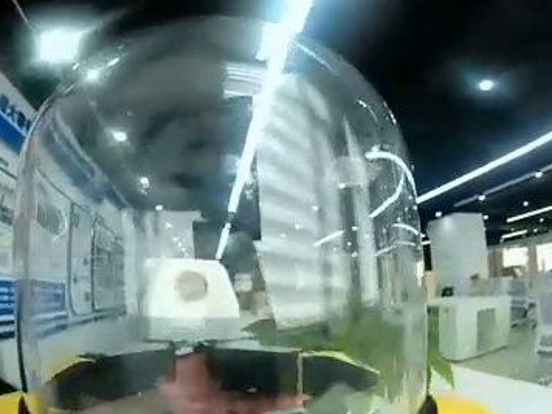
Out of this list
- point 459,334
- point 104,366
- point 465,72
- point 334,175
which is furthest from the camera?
point 459,334

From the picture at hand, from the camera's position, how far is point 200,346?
68mm

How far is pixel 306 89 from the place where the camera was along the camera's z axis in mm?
98

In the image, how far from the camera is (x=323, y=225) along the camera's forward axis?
0.085 meters

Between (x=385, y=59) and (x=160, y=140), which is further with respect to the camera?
(x=385, y=59)

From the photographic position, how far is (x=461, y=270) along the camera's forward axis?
207.36 inches

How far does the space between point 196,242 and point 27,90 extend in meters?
2.846

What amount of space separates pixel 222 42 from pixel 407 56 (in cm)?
281.6

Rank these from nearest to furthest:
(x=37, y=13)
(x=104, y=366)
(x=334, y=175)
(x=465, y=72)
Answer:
1. (x=104, y=366)
2. (x=334, y=175)
3. (x=37, y=13)
4. (x=465, y=72)

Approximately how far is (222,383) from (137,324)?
2.4cm

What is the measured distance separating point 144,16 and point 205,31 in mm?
2520

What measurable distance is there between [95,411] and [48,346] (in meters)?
0.022

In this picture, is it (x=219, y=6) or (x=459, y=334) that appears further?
(x=459, y=334)

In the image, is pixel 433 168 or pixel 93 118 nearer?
pixel 93 118

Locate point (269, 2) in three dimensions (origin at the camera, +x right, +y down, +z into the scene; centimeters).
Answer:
(0.3, -143.3, 197.9)

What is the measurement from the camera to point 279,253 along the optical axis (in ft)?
0.261

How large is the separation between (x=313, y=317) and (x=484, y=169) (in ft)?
15.668

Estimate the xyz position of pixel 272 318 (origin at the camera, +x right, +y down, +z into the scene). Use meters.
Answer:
(-0.001, 0.026, 0.074)

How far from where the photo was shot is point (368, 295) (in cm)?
8.4

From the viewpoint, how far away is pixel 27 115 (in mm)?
1987

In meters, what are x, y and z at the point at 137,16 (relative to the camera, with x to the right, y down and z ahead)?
(-0.961, -1.459, 1.994)

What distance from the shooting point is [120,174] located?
0.261 ft

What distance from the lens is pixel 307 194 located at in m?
0.087
